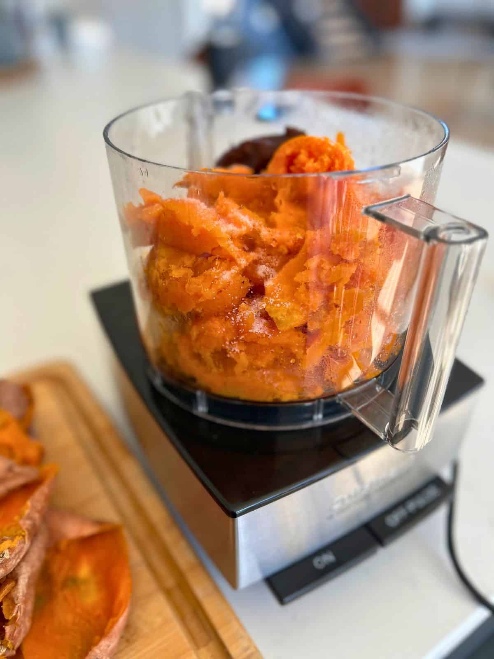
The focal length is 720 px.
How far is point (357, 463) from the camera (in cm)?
42.8
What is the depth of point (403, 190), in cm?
37.9
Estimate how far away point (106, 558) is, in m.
0.44
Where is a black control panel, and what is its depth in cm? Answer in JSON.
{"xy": [358, 542], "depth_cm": 46.3}
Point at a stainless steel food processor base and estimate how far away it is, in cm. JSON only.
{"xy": [272, 466], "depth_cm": 41.9}
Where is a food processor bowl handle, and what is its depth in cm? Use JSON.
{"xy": [425, 323], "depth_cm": 36.0}
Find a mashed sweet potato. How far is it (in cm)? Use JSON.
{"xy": [269, 277], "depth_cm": 38.0}
